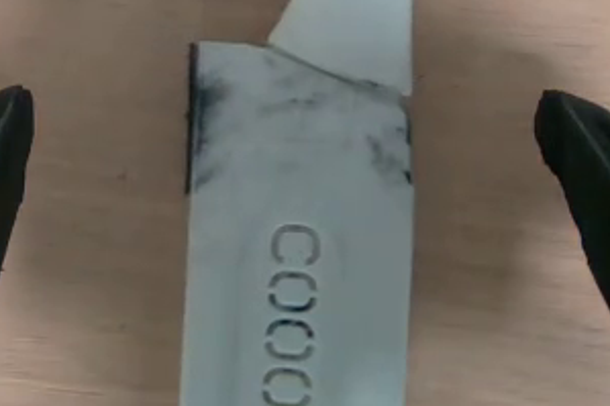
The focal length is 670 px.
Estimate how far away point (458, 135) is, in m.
0.153
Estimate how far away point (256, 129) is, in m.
0.130
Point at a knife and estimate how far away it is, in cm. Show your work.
Pixel: (298, 119)
Endpoints: (190, 113), (408, 122)
Apparent size = √((408 − 190)² + (122 − 113)²) = 218 px
Physical size ≈ 4.3 cm
Distance from the camera = focal length × physical size / apparent size = 670 × 4.3 / 218 = 13.2 cm
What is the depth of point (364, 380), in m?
0.125
